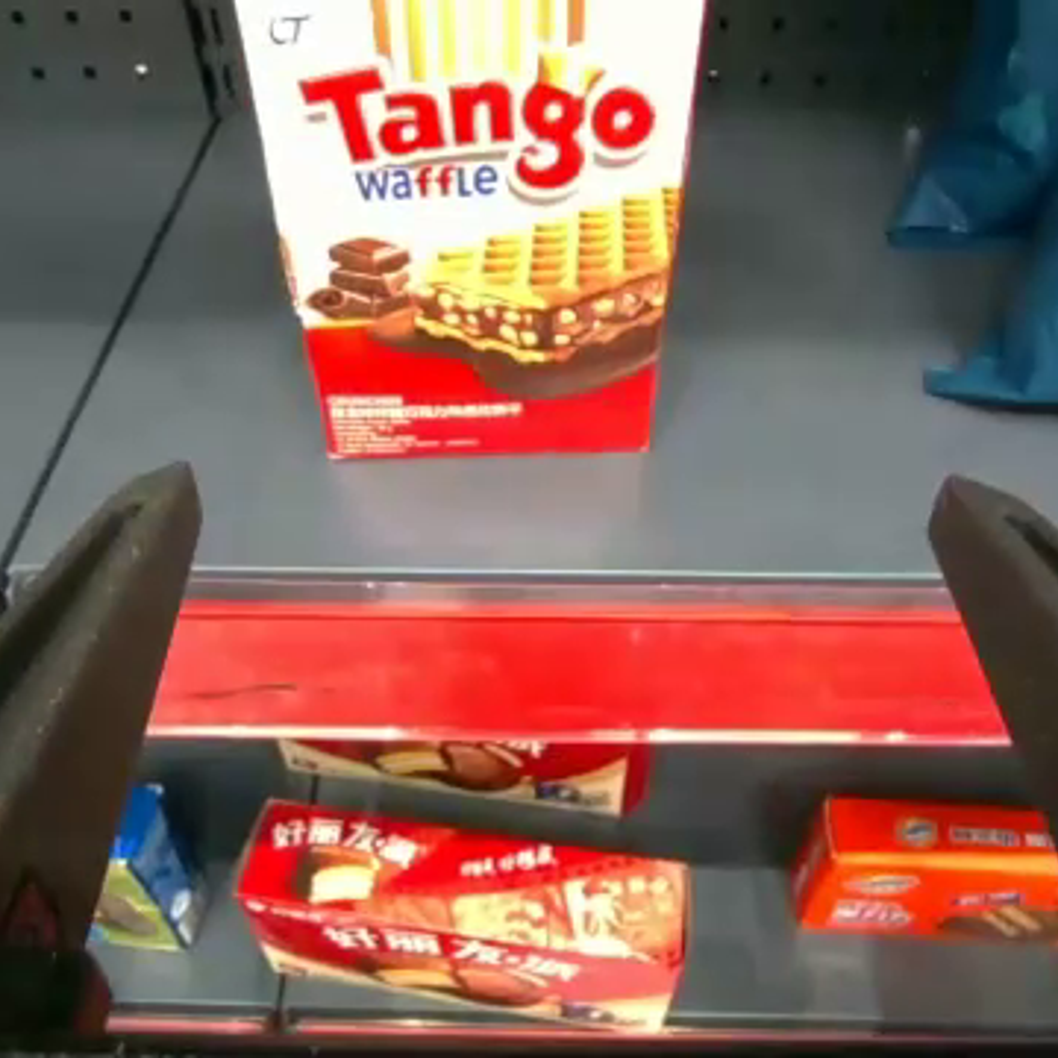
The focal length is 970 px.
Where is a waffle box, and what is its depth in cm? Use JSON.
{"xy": [471, 119], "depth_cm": 20.6}
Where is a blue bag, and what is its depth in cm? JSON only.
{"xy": [988, 195], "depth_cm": 33.6}
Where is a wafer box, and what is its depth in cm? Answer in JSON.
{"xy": [909, 868], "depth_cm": 51.0}
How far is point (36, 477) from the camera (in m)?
0.281
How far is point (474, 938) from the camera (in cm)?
48.1
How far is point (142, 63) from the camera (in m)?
0.435
